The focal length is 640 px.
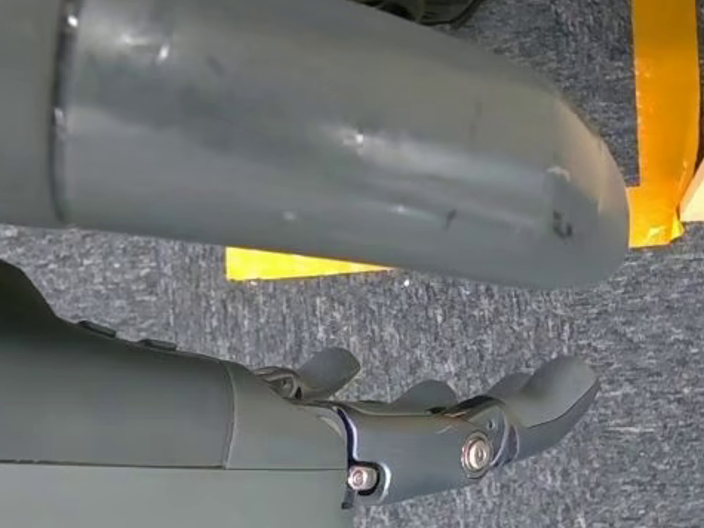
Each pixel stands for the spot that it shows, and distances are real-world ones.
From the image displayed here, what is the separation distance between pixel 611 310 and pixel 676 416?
0.12 m

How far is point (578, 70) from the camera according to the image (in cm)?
66.0

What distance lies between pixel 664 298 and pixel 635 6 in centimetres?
30.7

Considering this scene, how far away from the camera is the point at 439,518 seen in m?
0.68

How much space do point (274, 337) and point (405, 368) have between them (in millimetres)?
165

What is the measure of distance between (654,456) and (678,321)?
13.7 cm

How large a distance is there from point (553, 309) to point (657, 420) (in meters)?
0.15

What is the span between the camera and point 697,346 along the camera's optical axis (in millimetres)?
595

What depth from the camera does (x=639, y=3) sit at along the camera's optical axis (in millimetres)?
642

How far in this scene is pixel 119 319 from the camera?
0.86 meters

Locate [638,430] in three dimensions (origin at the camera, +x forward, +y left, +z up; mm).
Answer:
(610, -288, -168)

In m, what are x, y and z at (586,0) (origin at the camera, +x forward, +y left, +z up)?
(0.663, -0.251, 0.282)

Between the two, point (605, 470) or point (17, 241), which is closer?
point (605, 470)

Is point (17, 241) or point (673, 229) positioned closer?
point (673, 229)

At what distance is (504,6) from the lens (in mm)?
696

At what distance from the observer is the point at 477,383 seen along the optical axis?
67.5 centimetres

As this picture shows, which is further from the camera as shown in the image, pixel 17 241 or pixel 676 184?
pixel 17 241

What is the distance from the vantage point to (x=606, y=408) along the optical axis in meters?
0.62

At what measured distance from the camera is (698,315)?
1.956ft

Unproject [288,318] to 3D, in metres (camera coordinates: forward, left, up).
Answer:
(0.767, 0.073, -0.064)

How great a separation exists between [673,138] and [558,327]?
0.740 ft
